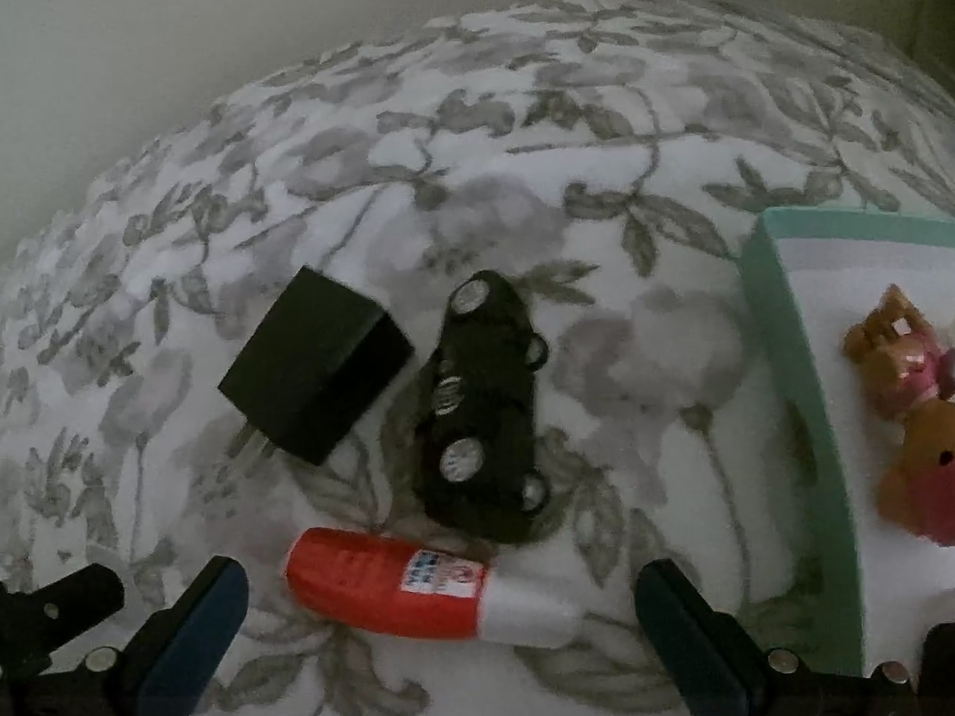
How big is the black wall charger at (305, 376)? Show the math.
Real size ≈ 5.1 cm
Opposite edges: (262, 432), (368, 296)
Size in the image = √((368 - 262)² + (432 - 296)²) = 172 px
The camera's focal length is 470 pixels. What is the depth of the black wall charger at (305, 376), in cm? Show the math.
Depth = focal length × real size / size in the image = 470 × 5.1 / 172 = 13.9 cm
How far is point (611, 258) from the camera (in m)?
0.150
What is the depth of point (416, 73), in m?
0.239
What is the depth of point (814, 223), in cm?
10.5
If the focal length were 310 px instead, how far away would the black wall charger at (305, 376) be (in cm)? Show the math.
Depth = focal length × real size / size in the image = 310 × 5.1 / 172 = 9.2 cm
